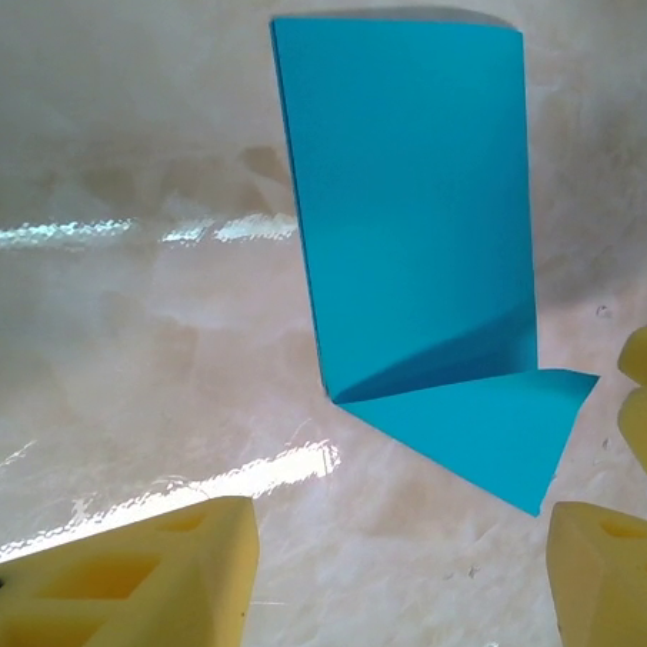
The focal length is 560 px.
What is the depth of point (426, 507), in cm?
20.1
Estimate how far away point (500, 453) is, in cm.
22.3
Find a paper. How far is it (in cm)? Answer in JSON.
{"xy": [403, 107], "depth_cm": 16.4}
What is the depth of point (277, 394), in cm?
15.3
